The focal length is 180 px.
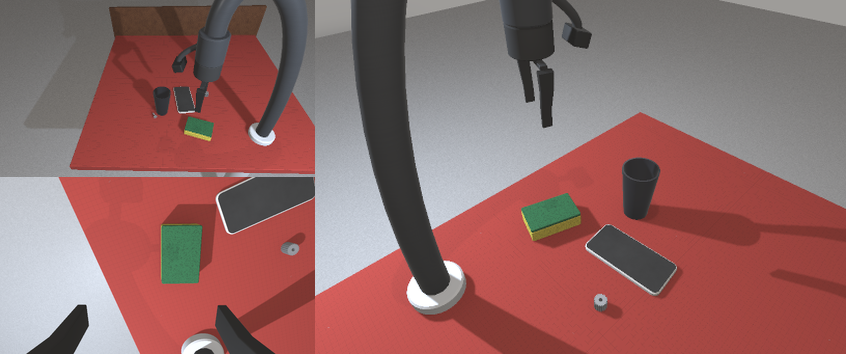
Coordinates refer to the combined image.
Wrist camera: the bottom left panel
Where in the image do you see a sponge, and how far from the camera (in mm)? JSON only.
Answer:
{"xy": [180, 253], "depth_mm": 301}

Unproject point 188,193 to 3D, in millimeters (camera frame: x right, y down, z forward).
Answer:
(52, -122, 303)

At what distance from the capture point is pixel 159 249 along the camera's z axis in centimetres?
33.1

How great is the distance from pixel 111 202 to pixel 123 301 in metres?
0.188

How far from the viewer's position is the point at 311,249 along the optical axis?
33.9 cm

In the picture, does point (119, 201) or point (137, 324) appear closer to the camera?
point (119, 201)

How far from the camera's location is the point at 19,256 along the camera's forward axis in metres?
1.111

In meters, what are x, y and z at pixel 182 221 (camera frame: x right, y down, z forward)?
(0.044, -0.077, 0.317)

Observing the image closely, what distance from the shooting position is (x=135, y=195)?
0.989ft

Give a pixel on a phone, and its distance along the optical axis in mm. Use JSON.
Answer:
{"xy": [261, 199], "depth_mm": 301}

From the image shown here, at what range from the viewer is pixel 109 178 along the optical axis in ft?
0.960

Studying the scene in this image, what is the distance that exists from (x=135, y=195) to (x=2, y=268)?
125.7 cm

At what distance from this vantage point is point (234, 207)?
304 mm

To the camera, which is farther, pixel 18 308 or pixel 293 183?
pixel 18 308

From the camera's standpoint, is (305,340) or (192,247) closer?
(192,247)

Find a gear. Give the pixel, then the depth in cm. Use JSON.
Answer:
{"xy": [289, 248], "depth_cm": 31.8}

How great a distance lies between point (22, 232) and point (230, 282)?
1.203m

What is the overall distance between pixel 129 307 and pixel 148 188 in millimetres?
227

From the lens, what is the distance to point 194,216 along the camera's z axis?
1.033 feet

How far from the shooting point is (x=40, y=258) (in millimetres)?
1118
